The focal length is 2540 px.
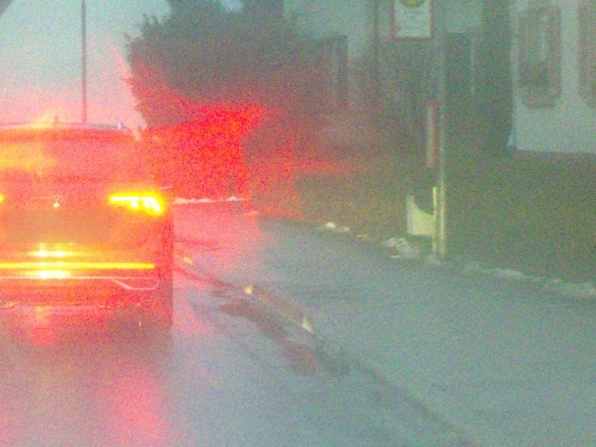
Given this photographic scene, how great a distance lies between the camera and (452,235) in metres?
29.4

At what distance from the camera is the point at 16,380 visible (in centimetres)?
1835

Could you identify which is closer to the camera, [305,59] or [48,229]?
[48,229]

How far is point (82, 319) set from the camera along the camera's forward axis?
60.0 feet

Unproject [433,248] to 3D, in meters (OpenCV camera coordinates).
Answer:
(1.57, 0.29, 29.48)

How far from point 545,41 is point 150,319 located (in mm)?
25484

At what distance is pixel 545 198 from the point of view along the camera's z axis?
24.2m

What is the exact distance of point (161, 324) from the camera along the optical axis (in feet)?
60.5

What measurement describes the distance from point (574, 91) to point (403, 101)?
1417cm

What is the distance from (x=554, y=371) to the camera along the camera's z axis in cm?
1536

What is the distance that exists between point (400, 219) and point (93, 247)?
14.8 metres

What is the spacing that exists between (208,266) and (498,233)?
8745mm

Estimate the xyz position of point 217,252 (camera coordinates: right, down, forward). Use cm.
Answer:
(-59, 21, 1847)

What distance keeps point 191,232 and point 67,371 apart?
1.34 meters

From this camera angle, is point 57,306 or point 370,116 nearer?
point 57,306

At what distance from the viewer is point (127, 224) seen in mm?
18402

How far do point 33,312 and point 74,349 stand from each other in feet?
1.30

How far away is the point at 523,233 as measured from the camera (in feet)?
83.6

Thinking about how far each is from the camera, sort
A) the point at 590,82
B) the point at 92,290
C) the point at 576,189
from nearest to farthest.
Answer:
the point at 92,290
the point at 576,189
the point at 590,82

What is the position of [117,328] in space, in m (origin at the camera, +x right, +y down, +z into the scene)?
(-1.31, 0.75, 18.37)

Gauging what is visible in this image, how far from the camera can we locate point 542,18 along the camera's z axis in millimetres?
43285

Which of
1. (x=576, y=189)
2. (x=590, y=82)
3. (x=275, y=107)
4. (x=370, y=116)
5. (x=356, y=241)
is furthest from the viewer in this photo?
(x=370, y=116)

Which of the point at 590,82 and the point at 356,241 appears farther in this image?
the point at 590,82
